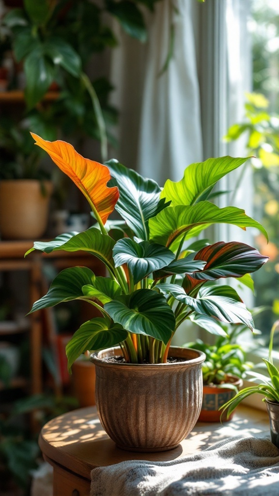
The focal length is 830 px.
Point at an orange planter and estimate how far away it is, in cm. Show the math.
Pixel: (84, 382)
Opposite edges: (82, 360), (86, 406)
Size in the image = √((86 - 82)² + (406 - 360)²) = 46 px
Actual size ≈ 11.4 cm
Distance = focal length × actual size / size in the image = 830 × 11.4 / 46 = 205.7 cm
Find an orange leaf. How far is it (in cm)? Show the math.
Pixel: (83, 175)
Opposite edges: (32, 132), (114, 206)
Size in the image = √((114 - 32)² + (206 - 132)²) = 110 px
Actual size ≈ 20.3 cm
Distance = focal length × actual size / size in the image = 830 × 20.3 / 110 = 153.2 cm
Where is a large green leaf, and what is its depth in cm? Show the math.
Pixel: (196, 219)
Opposite edges: (149, 225), (257, 222)
Size in the image = √((257 - 149)² + (225 - 222)²) = 108 px
Actual size ≈ 20.1 cm
Distance = focal length × actual size / size in the image = 830 × 20.1 / 108 = 154.5 cm
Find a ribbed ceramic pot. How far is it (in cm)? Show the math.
Pixel: (149, 399)
Opposite edges: (97, 407), (202, 390)
Size in the image = √((202 - 97)² + (407 - 390)²) = 106 px
Actual size ≈ 19.8 cm
Distance = focal length × actual size / size in the image = 830 × 19.8 / 106 = 155.0 cm
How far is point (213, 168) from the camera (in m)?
1.563
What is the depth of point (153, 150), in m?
2.321
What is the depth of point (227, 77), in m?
2.135
